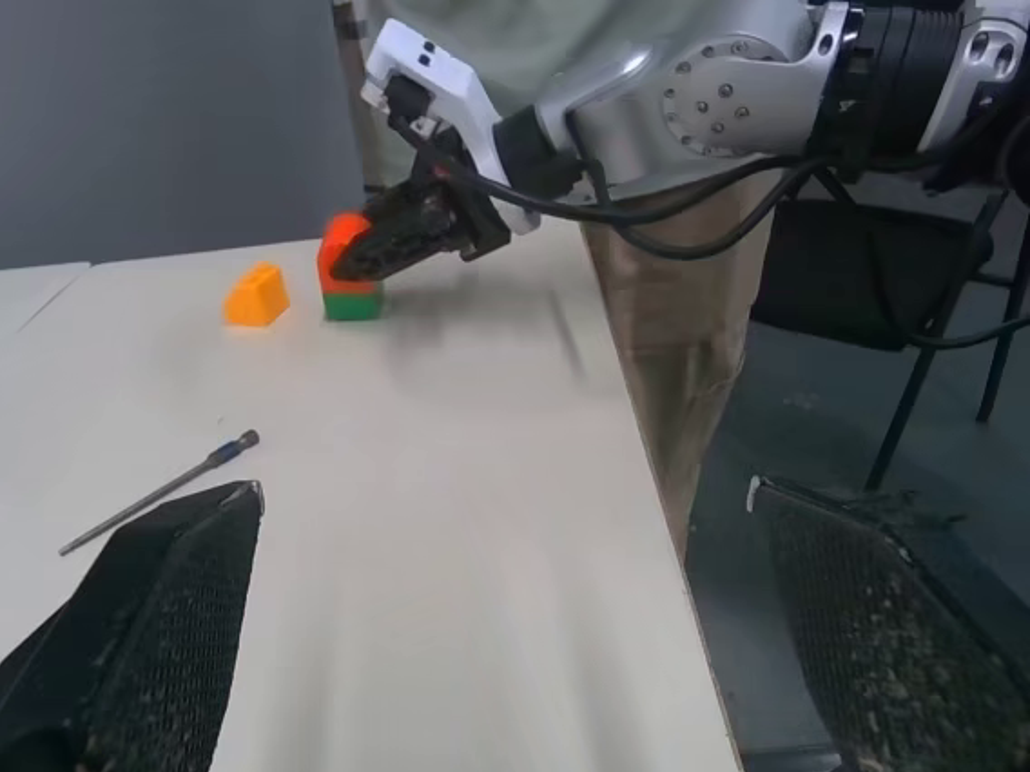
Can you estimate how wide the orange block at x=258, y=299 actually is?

Probably around 4.2 centimeters.

